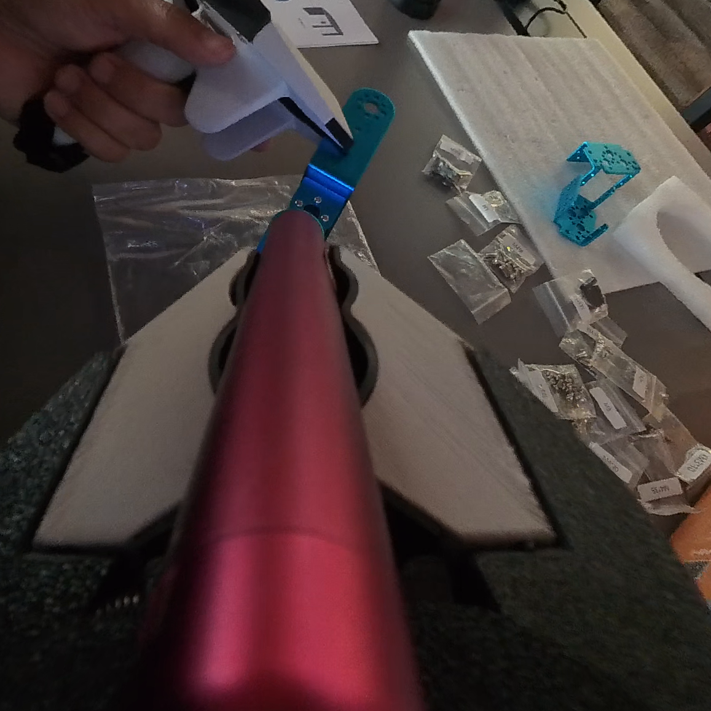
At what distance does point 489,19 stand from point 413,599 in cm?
64.9

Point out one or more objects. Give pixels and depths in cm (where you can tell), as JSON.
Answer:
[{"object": "clear plastic bag", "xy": [183, 224]}, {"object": "blue bracket", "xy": [361, 144], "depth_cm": 23.4}]

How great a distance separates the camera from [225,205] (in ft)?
1.041

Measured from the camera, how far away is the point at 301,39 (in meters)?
0.415

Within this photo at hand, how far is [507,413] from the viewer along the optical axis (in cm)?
8.6

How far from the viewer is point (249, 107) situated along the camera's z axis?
0.719ft

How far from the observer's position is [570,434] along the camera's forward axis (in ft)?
0.276

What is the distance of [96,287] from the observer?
265 mm

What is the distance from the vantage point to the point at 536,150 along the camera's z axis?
46.4 cm

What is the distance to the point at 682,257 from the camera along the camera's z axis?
47.7 centimetres

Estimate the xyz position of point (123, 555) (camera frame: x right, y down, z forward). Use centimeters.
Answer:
(-3.0, 2.5, 6.2)

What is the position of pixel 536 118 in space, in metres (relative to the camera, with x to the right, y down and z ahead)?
(0.174, -0.235, 0.485)

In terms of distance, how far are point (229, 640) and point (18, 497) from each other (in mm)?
42
